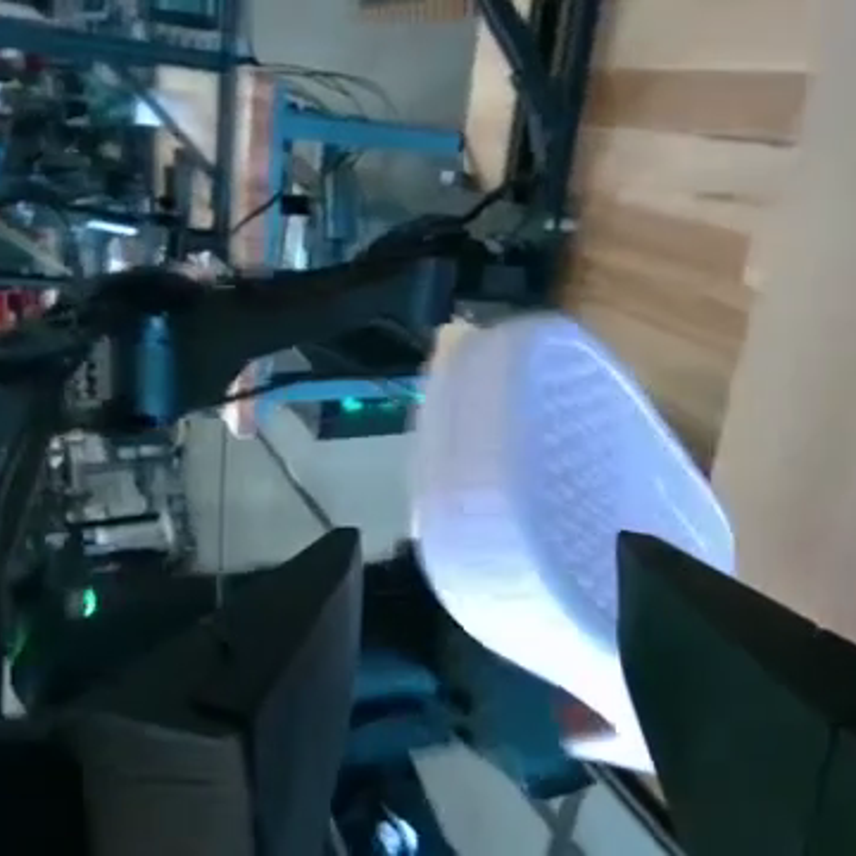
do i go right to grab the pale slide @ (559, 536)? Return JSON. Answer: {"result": true}
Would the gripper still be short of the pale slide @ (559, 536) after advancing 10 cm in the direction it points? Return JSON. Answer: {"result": false}
